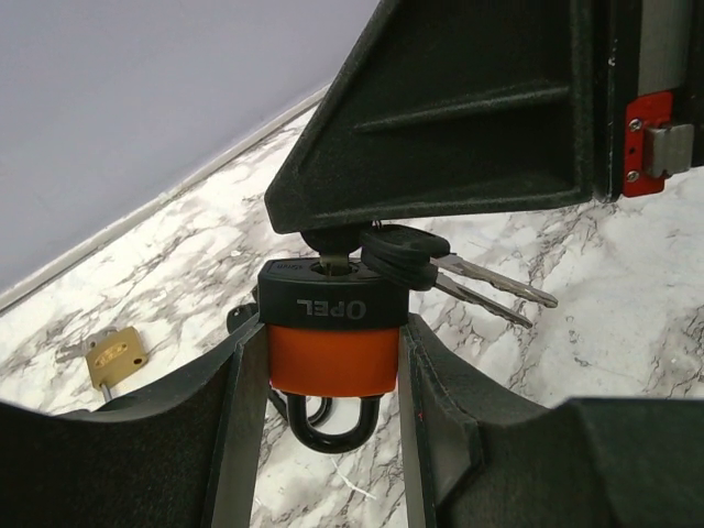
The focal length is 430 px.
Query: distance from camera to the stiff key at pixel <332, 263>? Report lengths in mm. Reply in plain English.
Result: The range from the camera to the stiff key at pixel <332, 263> is 131 millimetres.
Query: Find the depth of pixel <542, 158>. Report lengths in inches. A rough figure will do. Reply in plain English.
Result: The camera sees pixel <542, 158> at a depth of 4 inches.
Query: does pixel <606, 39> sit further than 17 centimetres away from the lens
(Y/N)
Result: N
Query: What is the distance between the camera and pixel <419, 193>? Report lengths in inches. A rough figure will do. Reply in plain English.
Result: In this image, the depth of pixel <419, 193> is roughly 4 inches.
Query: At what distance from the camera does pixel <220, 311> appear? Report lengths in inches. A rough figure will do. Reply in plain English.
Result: Along the camera's viewing axis, pixel <220, 311> is 16 inches out.
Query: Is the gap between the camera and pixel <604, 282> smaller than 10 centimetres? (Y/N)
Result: N
